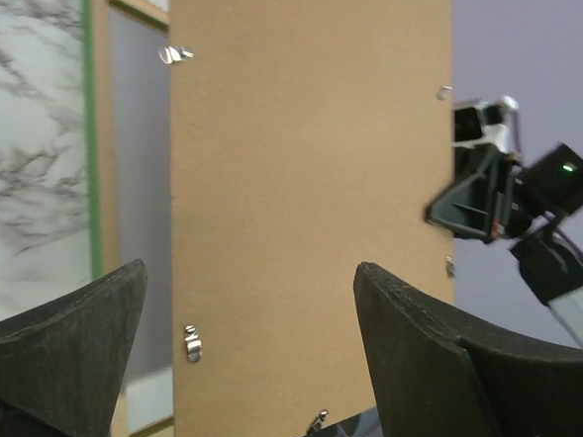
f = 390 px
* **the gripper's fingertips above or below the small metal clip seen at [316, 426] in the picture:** above
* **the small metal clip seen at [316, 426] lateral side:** right
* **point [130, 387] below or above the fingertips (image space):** below
